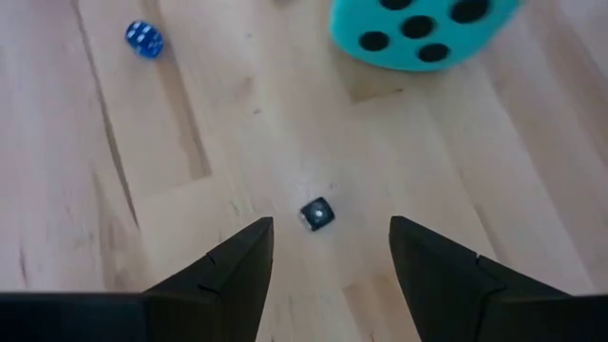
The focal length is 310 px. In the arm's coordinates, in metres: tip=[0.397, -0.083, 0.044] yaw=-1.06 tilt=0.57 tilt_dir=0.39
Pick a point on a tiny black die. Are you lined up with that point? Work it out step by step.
Tiny black die: at (318, 214)
Spot straight below the gripper: (318, 232)
Error right in the image ≈ 0.000 m
Error up in the image ≈ 0.009 m
Image right, in the arm's axes = (cos(yaw), sin(yaw)) = (cos(-1.06), sin(-1.06)) = (0.489, -0.872)
Image up, in the arm's axes = (-sin(yaw), cos(yaw)) = (0.872, 0.489)
Move = error right × image right + error up × image up = 0.000 × (0.489, -0.872) + 0.009 × (0.872, 0.489) = (0.008, 0.004) m
Goal = tip + move = (0.397, -0.083) + (0.008, 0.004) = (0.405, -0.079) m
Length of the move = √(0.008² + 0.004²) = 0.009 m
Lined up (within 0.02 m)? 0.009 < 0.02, so yes
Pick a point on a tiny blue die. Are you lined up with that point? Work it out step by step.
Tiny blue die: at (143, 39)
Spot straight below the gripper: (318, 232)
Error right in the image ≈ -0.098 m
Error up in the image ≈ 0.105 m
Image right, in the arm's axes = (cos(yaw), sin(yaw)) = (cos(-1.06), sin(-1.06)) = (0.489, -0.872)
Image up, in the arm's axes = (-sin(yaw), cos(yaw)) = (0.872, 0.489)
Move = error right × image right + error up × image up = -0.098 × (0.489, -0.872) + 0.105 × (0.872, 0.489) = (0.044, 0.137) m
Goal = tip + move = (0.397, -0.083) + (0.044, 0.137) = (0.441, 0.054) m
Length of the move = √(0.044² + 0.137²) = 0.144 m
Lined up (within 0.02 m)? 0.144 ≥ 0.02, so no
